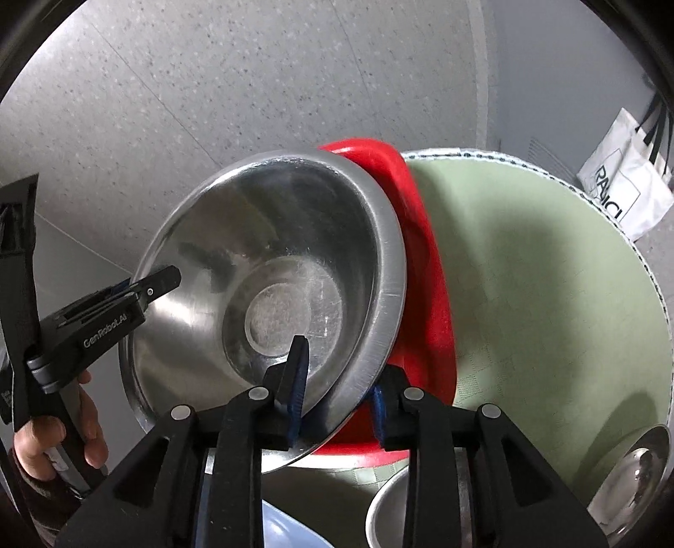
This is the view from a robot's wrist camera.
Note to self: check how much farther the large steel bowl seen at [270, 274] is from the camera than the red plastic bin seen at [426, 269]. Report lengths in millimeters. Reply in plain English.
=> Approximately 76 mm.
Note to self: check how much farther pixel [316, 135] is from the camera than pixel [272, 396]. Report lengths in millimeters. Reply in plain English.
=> Approximately 793 mm.
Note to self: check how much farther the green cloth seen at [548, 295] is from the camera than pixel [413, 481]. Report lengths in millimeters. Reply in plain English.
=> Approximately 101 mm.
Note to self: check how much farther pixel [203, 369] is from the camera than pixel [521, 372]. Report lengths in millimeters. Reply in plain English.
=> Approximately 32 mm.
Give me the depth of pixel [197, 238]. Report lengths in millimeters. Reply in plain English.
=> 188 mm from the camera.
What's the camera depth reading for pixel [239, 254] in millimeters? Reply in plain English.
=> The depth is 196 mm.
